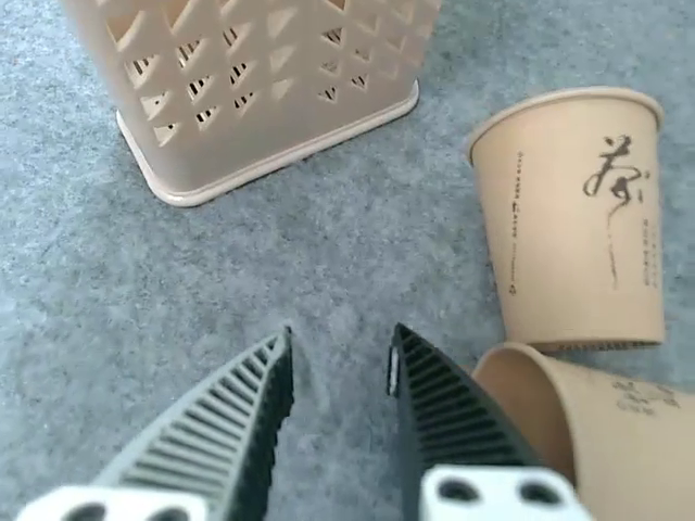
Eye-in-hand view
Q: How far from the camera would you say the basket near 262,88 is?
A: ~7.3 inches
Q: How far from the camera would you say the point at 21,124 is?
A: ~9.2 inches
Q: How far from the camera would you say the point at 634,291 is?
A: ~6.5 inches
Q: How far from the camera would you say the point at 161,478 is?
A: ~3.1 inches
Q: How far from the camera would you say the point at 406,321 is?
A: ~8.3 inches
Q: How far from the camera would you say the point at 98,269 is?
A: ~8.2 inches
